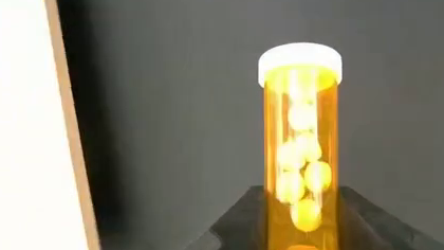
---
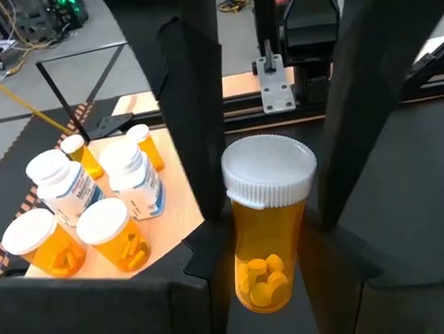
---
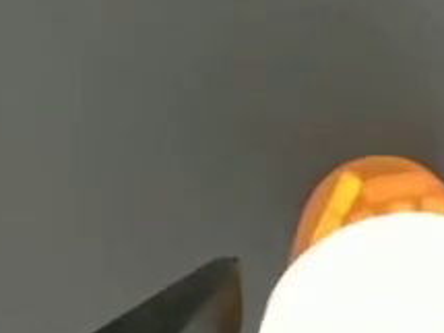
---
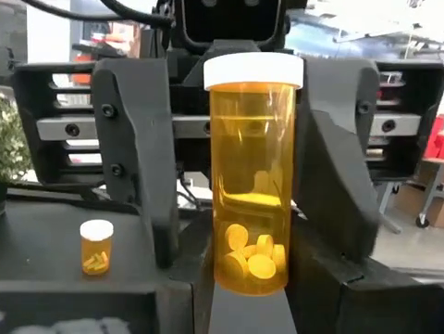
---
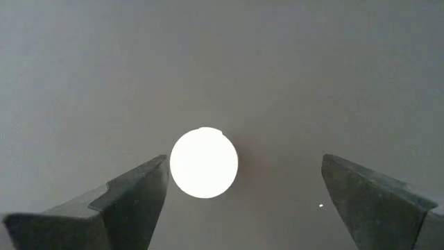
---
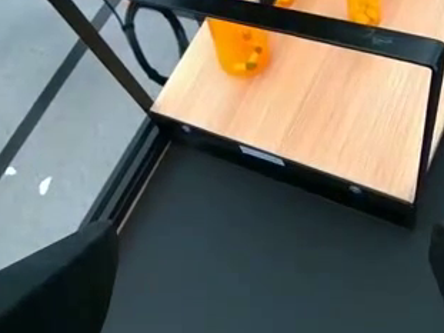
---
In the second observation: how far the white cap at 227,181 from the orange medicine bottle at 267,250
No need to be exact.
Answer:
3 centimetres
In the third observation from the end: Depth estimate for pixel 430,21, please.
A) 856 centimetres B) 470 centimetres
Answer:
B) 470 centimetres
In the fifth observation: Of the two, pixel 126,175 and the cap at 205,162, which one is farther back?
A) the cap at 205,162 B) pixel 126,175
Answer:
A) the cap at 205,162
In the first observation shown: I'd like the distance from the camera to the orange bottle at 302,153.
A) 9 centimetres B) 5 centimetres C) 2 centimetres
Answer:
A) 9 centimetres
